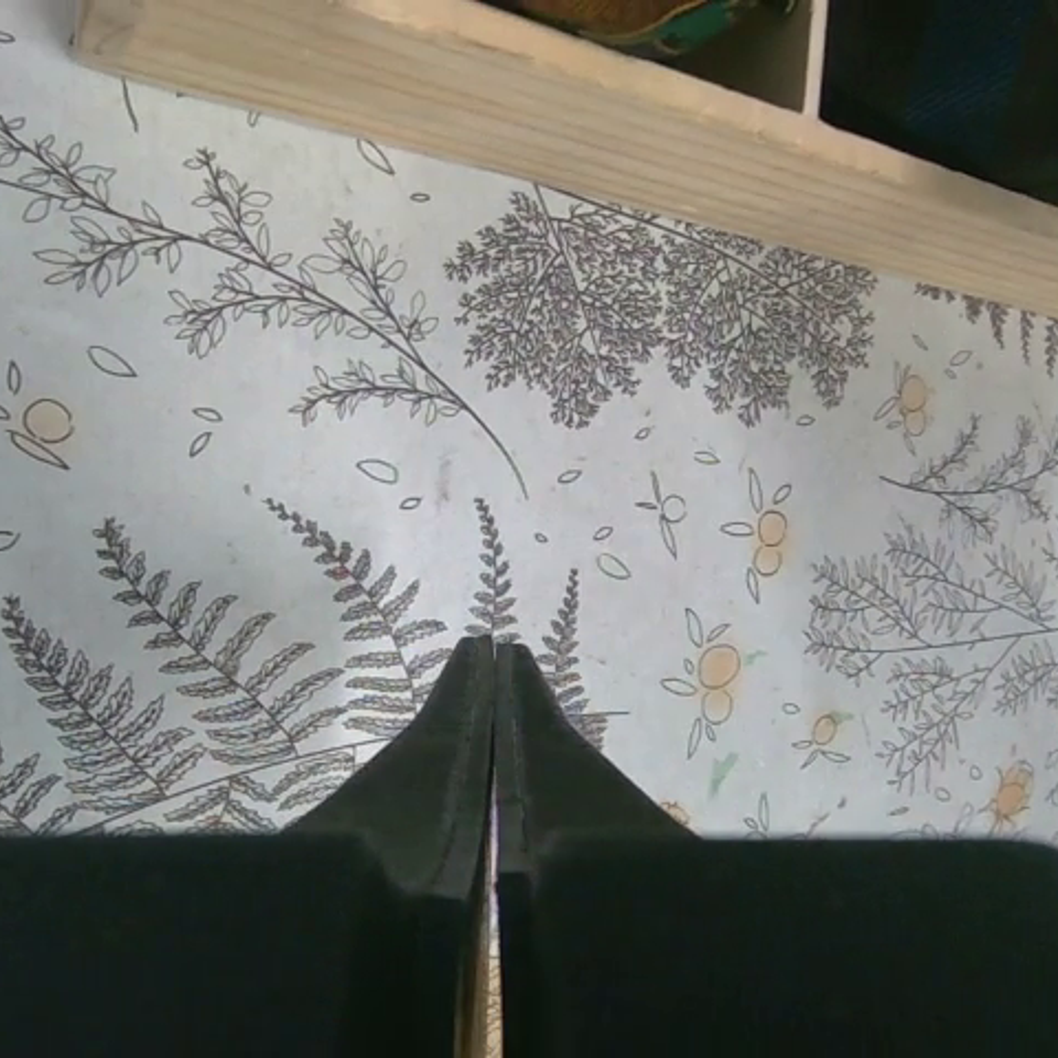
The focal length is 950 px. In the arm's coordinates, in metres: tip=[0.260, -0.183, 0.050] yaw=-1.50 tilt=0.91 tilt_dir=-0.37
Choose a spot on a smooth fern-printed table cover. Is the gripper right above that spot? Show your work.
Smooth fern-printed table cover: pixel (128, 402)
Going straight down, the gripper lands at: (392, 617)
Gap right in the image: about -0.048 m
Gap up in the image: about 0.041 m
Image right, in the arm's axes = (cos(yaw), sin(yaw)) = (cos(-1.50), sin(-1.50)) = (0.071, -0.997)
Image up, in the arm's axes = (-sin(yaw), cos(yaw)) = (0.997, 0.071)
Move = gap right * image right + gap up * image up = -0.048 * (0.071, -0.997) + 0.041 * (0.997, 0.071) = (0.037, 0.051) m
New position = tip + move = (0.260, -0.183) + (0.037, 0.051) = (0.297, -0.132) m
Distance to move = sqrt(0.037^2 + 0.051^2) = 0.063 m
Lined up (within 0.02 m)? 0.063 >= 0.02, so no
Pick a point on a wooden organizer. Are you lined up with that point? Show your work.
Wooden organizer: pixel (686, 155)
Going straight down, the gripper lands at: (392, 617)
Gap right in the image: about 0.042 m
Gap up in the image: about 0.086 m
Image right, in the arm's axes = (cos(yaw), sin(yaw)) = (cos(-1.50), sin(-1.50)) = (0.071, -0.997)
Image up, in the arm's axes = (-sin(yaw), cos(yaw)) = (0.997, 0.071)
Move = gap right * image right + gap up * image up = 0.042 * (0.071, -0.997) + 0.086 * (0.997, 0.071) = (0.089, -0.036) m
New position = tip + move = (0.260, -0.183) + (0.089, -0.036) = (0.349, -0.219) m
Distance to move = sqrt(0.089^2 + (-0.036)^2) = 0.096 m
Lined up (within 0.02 m)? 0.096 >= 0.02, so no
